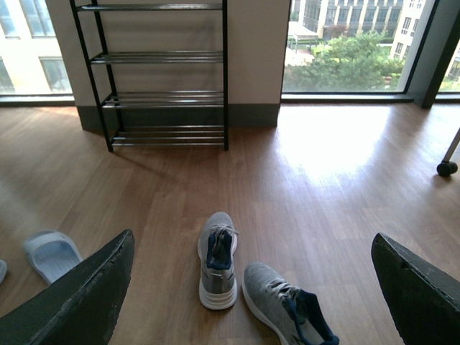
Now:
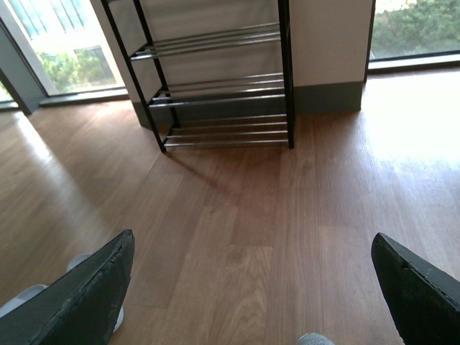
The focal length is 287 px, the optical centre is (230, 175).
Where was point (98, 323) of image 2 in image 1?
on the gripper
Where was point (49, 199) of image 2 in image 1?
out of view
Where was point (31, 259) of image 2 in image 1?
out of view
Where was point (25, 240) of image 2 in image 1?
out of view
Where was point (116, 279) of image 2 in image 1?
on the gripper
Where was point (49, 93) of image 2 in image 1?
out of view
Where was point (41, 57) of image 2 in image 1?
out of view
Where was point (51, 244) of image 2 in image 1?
out of view
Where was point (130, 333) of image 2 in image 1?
out of view
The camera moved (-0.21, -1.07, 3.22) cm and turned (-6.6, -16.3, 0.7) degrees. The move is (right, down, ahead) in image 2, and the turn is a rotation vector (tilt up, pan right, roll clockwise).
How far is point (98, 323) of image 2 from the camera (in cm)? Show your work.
In image 1: it moves with the camera, so can't triangulate
Estimated depth ≈ 7.7 cm
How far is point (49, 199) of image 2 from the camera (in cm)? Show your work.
In image 1: out of view, so can't triangulate
Estimated depth ≈ 98.2 cm
